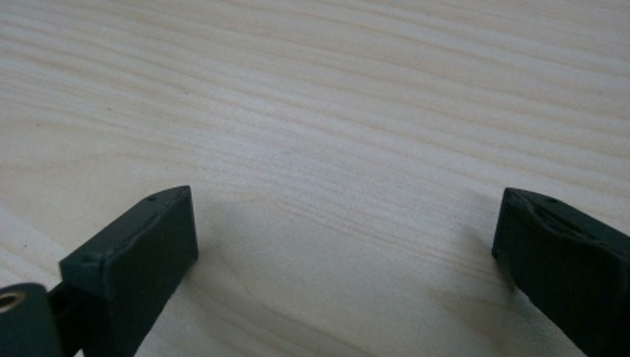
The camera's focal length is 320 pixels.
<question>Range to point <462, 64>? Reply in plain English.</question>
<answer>The camera sees point <462, 64> at a depth of 5.3 in.</answer>
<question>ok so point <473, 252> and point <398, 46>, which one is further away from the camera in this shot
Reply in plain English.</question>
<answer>Comparing how far point <473, 252> and point <398, 46> are from the camera, the farther is point <398, 46>.</answer>
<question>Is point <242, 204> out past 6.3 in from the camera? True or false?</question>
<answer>False.</answer>
